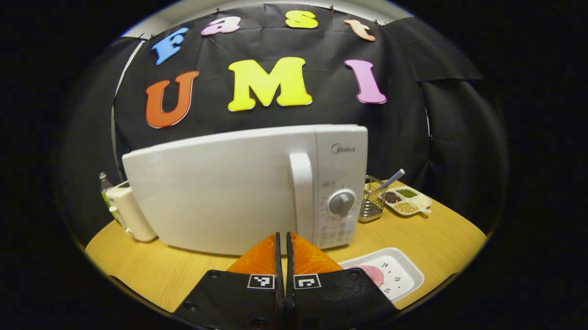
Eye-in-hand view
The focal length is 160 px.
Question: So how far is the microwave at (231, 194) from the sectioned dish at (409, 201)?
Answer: approx. 46.0 centimetres

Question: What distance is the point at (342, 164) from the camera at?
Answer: approx. 19.0 centimetres

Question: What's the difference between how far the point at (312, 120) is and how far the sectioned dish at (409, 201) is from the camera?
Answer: approx. 26.4 centimetres

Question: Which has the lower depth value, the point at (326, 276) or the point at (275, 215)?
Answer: the point at (326, 276)

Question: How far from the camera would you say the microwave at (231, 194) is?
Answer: approx. 18.3 centimetres

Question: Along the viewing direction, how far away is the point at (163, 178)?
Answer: approx. 16.6 centimetres

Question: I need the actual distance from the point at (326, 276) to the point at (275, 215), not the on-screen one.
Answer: approx. 15.0 centimetres

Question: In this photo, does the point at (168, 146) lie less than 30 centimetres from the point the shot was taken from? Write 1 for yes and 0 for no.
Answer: 1

